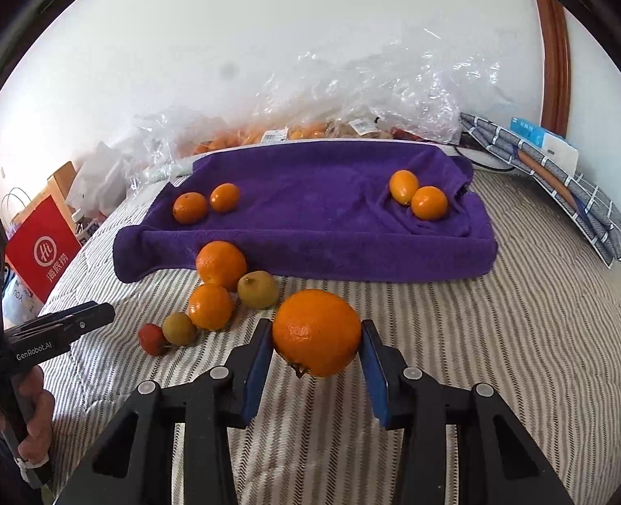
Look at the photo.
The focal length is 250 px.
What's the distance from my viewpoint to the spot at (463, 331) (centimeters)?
13.5
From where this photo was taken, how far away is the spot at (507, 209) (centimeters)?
22.9
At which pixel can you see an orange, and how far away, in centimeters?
(317, 333), 9.9 centimetres
